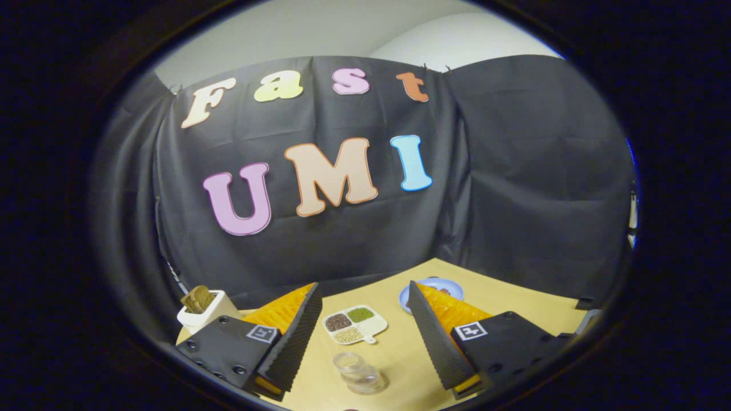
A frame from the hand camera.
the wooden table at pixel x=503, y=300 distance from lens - 0.376 m
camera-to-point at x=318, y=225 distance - 0.658 m
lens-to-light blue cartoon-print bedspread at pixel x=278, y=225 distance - no light blue cartoon-print bedspread in this image
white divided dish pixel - x=354, y=324
